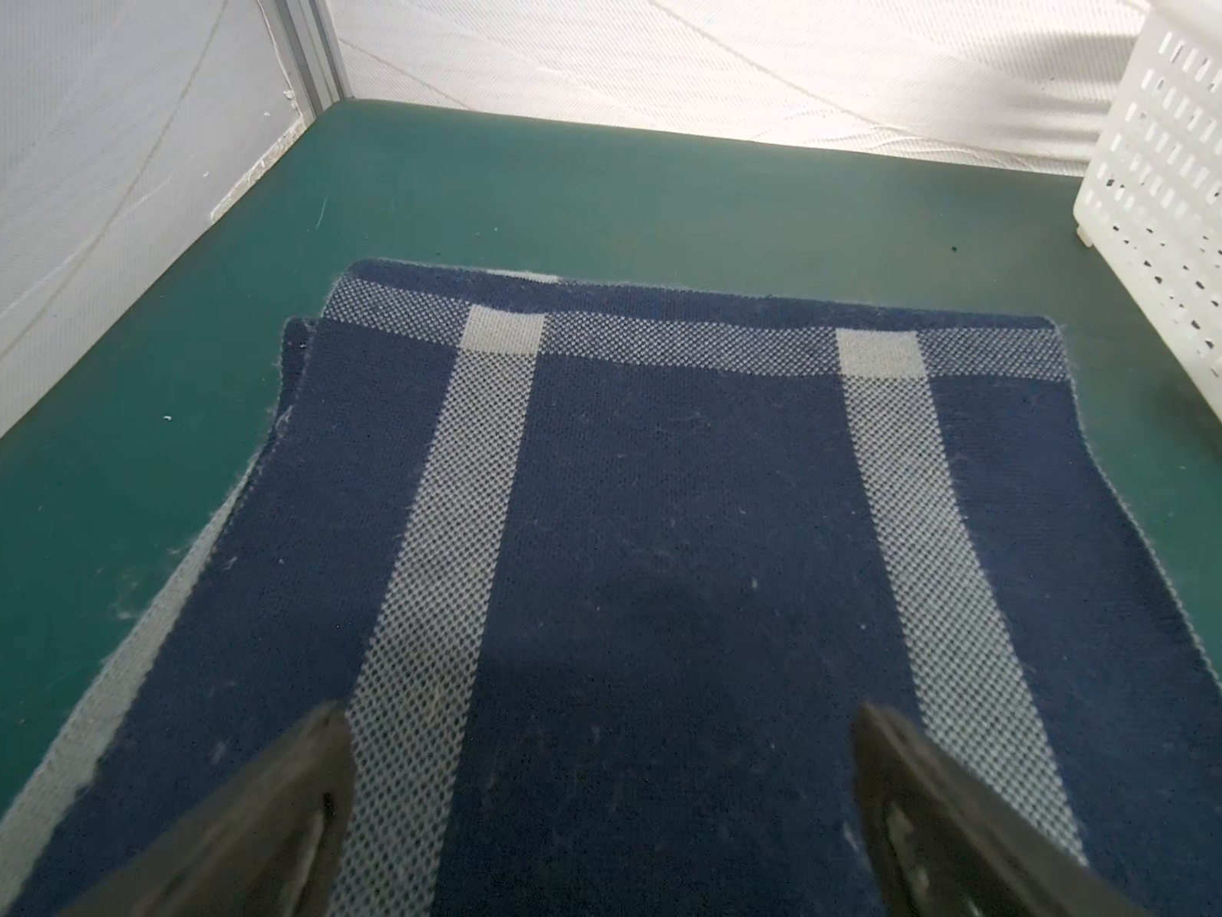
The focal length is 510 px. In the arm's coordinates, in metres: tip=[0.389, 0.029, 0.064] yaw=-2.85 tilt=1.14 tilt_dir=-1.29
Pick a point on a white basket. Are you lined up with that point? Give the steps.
White basket: at (1210, 205)
Going straight down, the gripper lands at: (603, 773)
Error right in the image ≈ 0.253 m
Error up in the image ≈ 0.189 m
Image right, in the arm's axes = (cos(yaw), sin(yaw)) = (cos(-2.85), sin(-2.85)) = (-0.958, -0.287)
Image up, in the arm's axes = (-sin(yaw), cos(yaw)) = (0.287, -0.958)
Move = error right × image right + error up × image up = 0.253 × (-0.958, -0.287) + 0.189 × (0.287, -0.958) = (-0.188, -0.254) m
Goal = tip + move = (0.389, 0.029) + (-0.188, -0.254) = (0.201, -0.225) m
Distance to move = √((-0.188)² + (-0.254)²) = 0.316 m
Lined up (within 0.02 m)? 0.316 ≥ 0.02, so no
